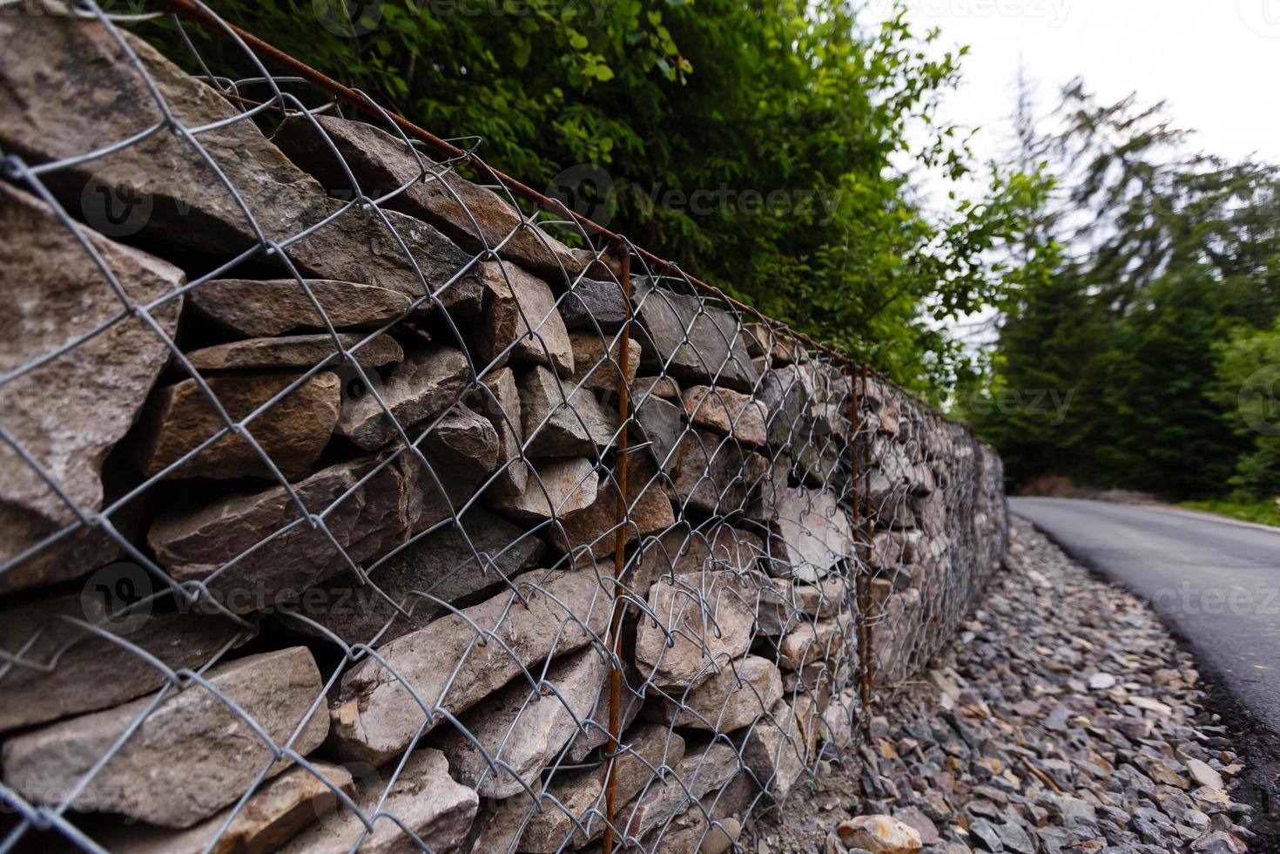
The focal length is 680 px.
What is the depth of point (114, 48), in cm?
63.5
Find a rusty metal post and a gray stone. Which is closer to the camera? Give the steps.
Rusty metal post: pixel (866, 545), depth ≈ 178.9 cm
Gray stone: pixel (424, 190), depth ≈ 85.7 cm
Depths: 85.7 < 178.9
Answer: gray stone
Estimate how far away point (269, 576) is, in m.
0.728
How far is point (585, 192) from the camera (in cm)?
189.1
